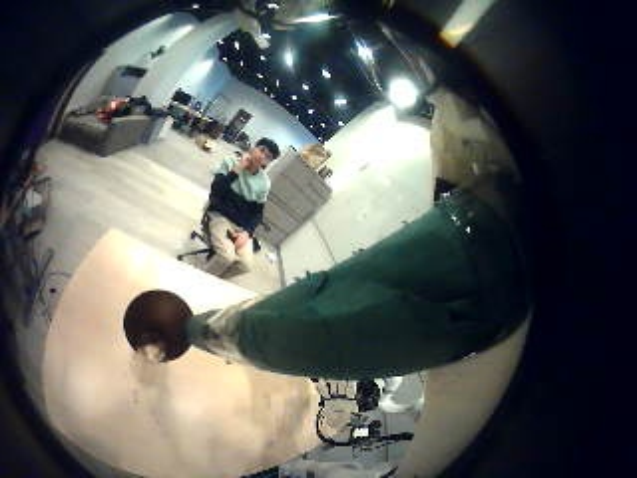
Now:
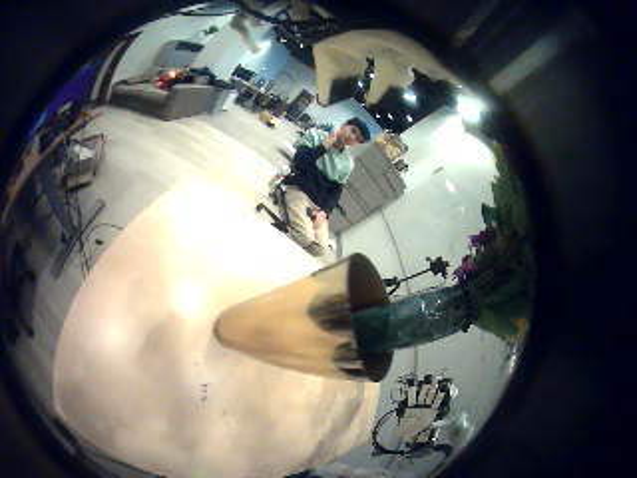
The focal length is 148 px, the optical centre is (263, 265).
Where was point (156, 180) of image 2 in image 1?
[95, 222]
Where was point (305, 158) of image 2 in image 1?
[221, 184]
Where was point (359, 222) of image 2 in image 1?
[293, 231]
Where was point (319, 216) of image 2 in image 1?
[241, 236]
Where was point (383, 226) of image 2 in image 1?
[314, 231]
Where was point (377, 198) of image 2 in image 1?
[306, 206]
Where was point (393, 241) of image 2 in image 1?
[325, 243]
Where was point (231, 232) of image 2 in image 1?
[141, 272]
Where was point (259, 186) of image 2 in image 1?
[193, 213]
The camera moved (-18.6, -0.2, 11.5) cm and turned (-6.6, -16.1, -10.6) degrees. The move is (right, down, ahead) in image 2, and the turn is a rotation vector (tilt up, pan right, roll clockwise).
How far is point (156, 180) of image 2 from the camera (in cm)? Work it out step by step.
Same point in image 1: (95, 222)
Lens distortion: too large to triangulate
Depth ≈ 95.8 cm
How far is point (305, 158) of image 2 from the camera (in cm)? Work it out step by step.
Same point in image 1: (221, 184)
Lens distortion: too large to triangulate
Depth ≈ 83.3 cm
